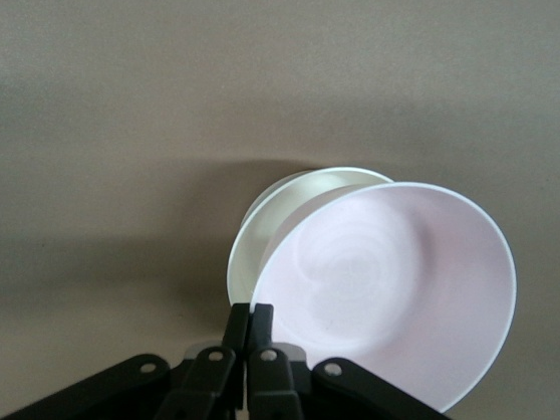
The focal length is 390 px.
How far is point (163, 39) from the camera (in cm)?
20.3
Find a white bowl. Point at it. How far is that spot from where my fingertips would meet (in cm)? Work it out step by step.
Where the fingertips would meet: pixel (251, 342), depth ≈ 16.4 cm
White bowl: pixel (389, 278), depth ≈ 20.9 cm
Ahead = object depth - fingertip depth = 20.9 - 16.4 = 4.5 cm
Right of the fingertips ≈ 7.2 cm
Down from the fingertips ≈ -1.7 cm
Distance = √(ahead² + right² + down²) = √(4.5² + 7.2² + (-1.7)²) = 8.7 cm
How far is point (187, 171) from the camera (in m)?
0.22
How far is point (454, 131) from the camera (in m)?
0.25
